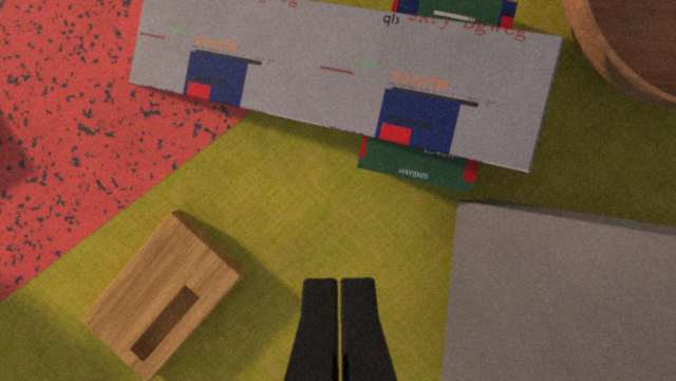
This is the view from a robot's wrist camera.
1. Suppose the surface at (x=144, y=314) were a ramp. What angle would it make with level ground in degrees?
About 0°
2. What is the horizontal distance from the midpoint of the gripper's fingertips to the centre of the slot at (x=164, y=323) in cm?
About 13 centimeters
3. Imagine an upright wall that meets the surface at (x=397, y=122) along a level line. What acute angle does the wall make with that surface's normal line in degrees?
About 15°
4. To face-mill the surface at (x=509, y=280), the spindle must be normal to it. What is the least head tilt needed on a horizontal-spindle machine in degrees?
About 48°
